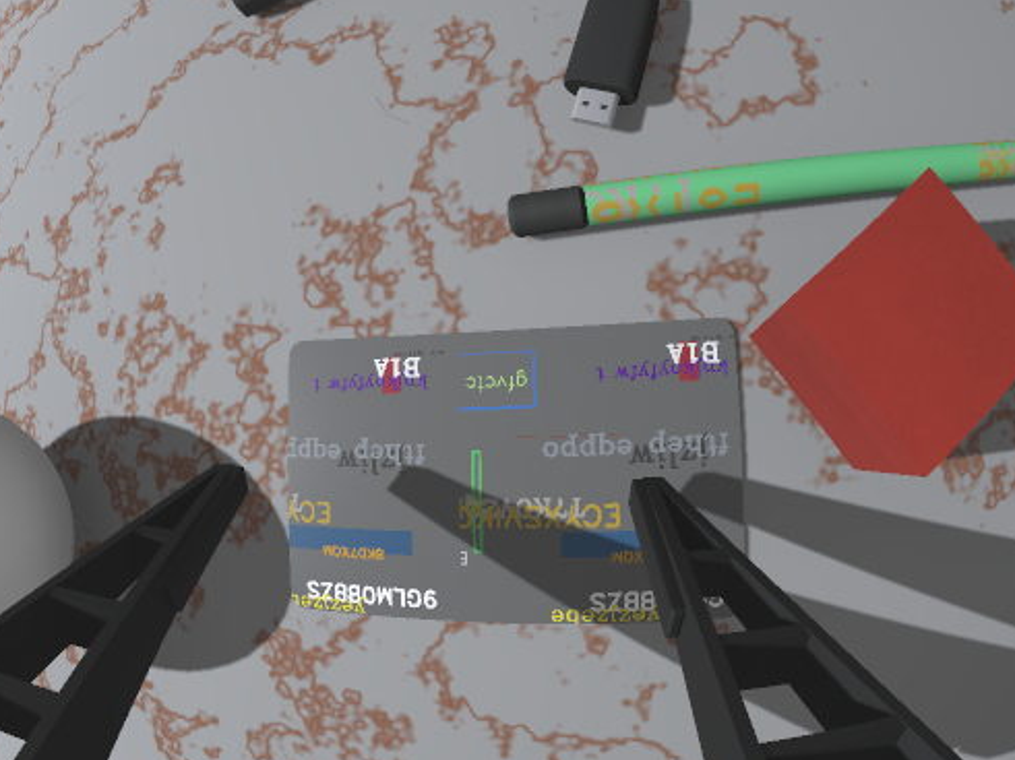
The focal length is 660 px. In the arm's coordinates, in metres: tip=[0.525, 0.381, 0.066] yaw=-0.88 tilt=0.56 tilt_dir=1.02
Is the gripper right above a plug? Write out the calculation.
Plug: pixel (610, 50)
Spot straight below the gripper: (455, 484)
Offset right in the picture ≈ 0.030 m
Offset up in the picture ≈ 0.082 m
Picture right, in the arm's axes = (cos(yaw), sin(yaw)) = (cos(-0.88), sin(-0.88)) = (0.637, -0.771)
Picture up, in the arm's axes = (-sin(yaw), cos(yaw)) = (0.771, 0.637)
Move = offset right × picture right + offset up × picture up = 0.030 × (0.637, -0.771) + 0.082 × (0.771, 0.637) = (0.082, 0.029) m
Target = tip + move = (0.525, 0.381) + (0.082, 0.029) = (0.607, 0.410) m
Distance to move = √(0.082² + 0.029²) = 0.087 m
Lined up (within 0.02 m)? 0.087 ≥ 0.02, so no
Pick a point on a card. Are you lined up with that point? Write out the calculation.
Card: pixel (505, 467)
Spot straight below the gripper: (455, 484)
Offset right in the picture ≈ 0.009 m
Offset up in the picture ≈ 0.003 m
Picture right, in the arm's axes = (cos(yaw), sin(yaw)) = (cos(-0.88), sin(-0.88)) = (0.637, -0.771)
Picture up, in the arm's axes = (-sin(yaw), cos(yaw)) = (0.771, 0.637)
Move = offset right × picture right + offset up × picture up = 0.009 × (0.637, -0.771) + 0.003 × (0.771, 0.637) = (0.008, -0.005) m
Target = tip + move = (0.525, 0.381) + (0.008, -0.005) = (0.533, 0.376) m
Distance to move = √(0.008² + (-0.005)²) = 0.009 m
Lined up (within 0.02 m)? 0.009 < 0.02, so yes
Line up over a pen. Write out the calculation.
Pen: pixel (796, 182)
Spot straight below the gripper: (455, 484)
Offset right in the picture ≈ 0.062 m
Offset up in the picture ≈ 0.054 m
Picture right, in the arm's axes = (cos(yaw), sin(yaw)) = (cos(-0.88), sin(-0.88)) = (0.637, -0.771)
Picture up, in the arm's axes = (-sin(yaw), cos(yaw)) = (0.771, 0.637)
Move = offset right × picture right + offset up × picture up = 0.062 × (0.637, -0.771) + 0.054 × (0.771, 0.637) = (0.081, -0.013) m
Target = tip + move = (0.525, 0.381) + (0.081, -0.013) = (0.606, 0.368) m
Distance to move = √(0.081² + (-0.013)²) = 0.082 m
Lined up to begin with (within 0.02 m)? 0.082 ≥ 0.02, so no
